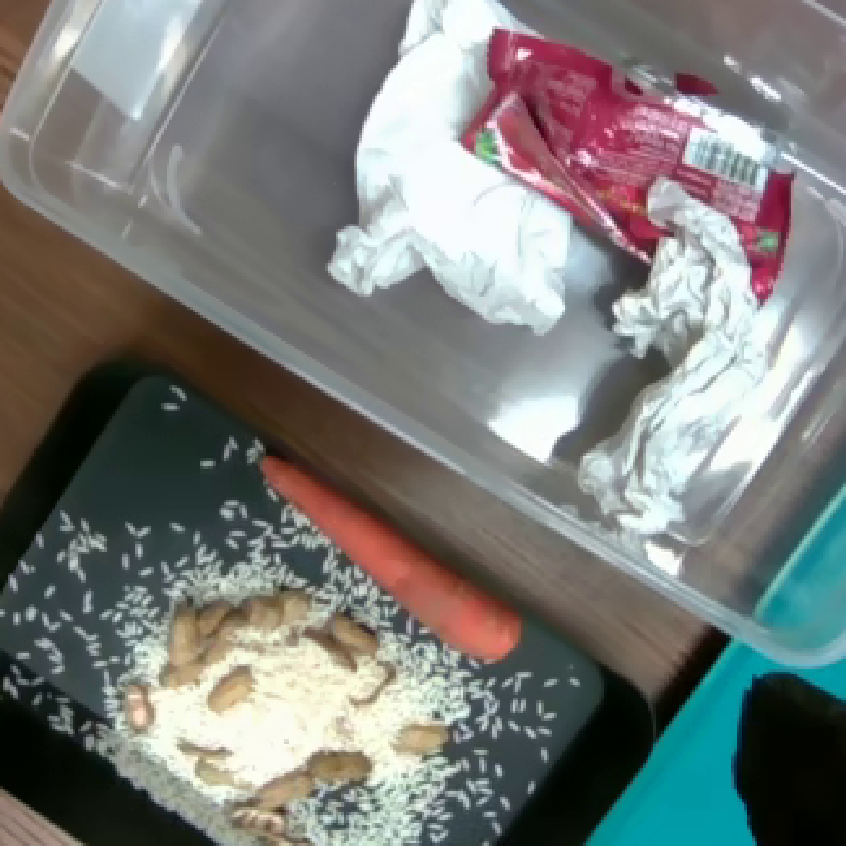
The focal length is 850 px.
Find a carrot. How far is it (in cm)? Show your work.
Position in the image: (467, 615)
Edge pixels: (271, 485), (512, 649)
Size in pixels = √((512 − 271)² + (649 − 485)²) = 292 px
Real size ≈ 12.0 cm
Depth = focal length × real size / size in pixels = 850 × 12.0 / 292 = 34.9 cm
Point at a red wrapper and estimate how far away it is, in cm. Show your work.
Position in the image: (581, 131)
Edge pixels: (483, 106), (789, 208)
Size in pixels = √((789 − 483)² + (208 − 106)²) = 323 px
Real size ≈ 12.3 cm
Depth = focal length × real size / size in pixels = 850 × 12.3 / 323 = 32.4 cm
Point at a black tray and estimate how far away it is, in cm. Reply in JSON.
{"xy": [160, 438], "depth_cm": 37.2}
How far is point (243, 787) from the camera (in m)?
0.380
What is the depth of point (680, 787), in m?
0.369
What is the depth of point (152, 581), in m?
0.376
